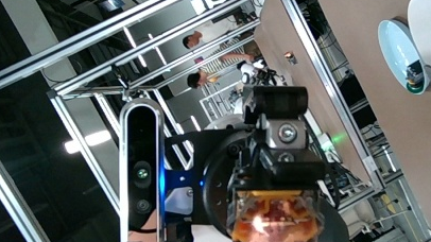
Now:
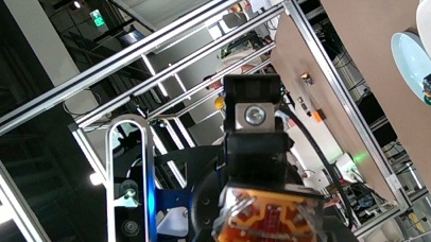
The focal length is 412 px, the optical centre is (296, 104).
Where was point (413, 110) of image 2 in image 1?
[395, 96]
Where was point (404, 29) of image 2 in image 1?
[392, 17]
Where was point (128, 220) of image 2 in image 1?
moved
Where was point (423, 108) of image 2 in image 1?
[404, 95]
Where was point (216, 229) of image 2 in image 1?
moved
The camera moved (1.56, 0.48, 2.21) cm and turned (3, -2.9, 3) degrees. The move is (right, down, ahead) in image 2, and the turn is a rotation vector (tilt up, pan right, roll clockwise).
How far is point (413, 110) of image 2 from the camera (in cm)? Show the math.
Same point in image 1: (395, 96)
Lens distortion: small
Without the rotation = (395, 96) rotated by (-3, 2.9, -3) degrees = (417, 112)
Disparity in x = 417 - 413 = 4 px, too small to triangulate
Depth by eye: about 112.6 cm
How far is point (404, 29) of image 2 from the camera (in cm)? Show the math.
Same point in image 1: (392, 17)
Lens distortion: small
Without the rotation = (392, 17) rotated by (-3, 2.9, -3) degrees = (409, 33)
Disparity in x = 409 - 404 = 5 px, too small to triangulate
Depth by eye: about 89.3 cm
